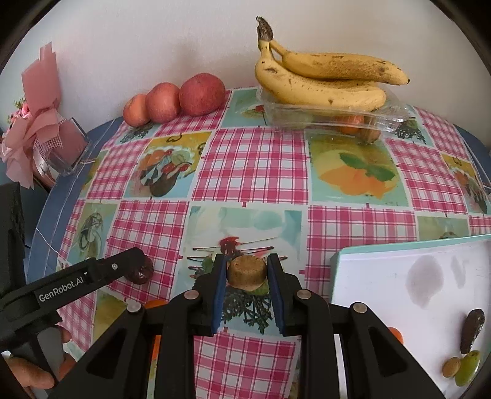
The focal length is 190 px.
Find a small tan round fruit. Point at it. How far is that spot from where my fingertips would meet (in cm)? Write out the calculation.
Where the fingertips would meet: at (246, 262), depth ~ 12.9 cm
Small tan round fruit: at (246, 272), depth ~ 11.3 cm
Ahead = object depth - fingertip depth = 11.3 - 12.9 = -1.6 cm
Right of the fingertips ~ 0.0 cm
Down from the fingertips ~ 0.2 cm
Total distance = sqrt(ahead**2 + right**2 + down**2) = sqrt((-1.6)**2 + 0.0**2 + 0.2**2) = 1.6 cm
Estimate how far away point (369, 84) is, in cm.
16.0
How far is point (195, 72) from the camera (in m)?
0.291
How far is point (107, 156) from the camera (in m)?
0.301
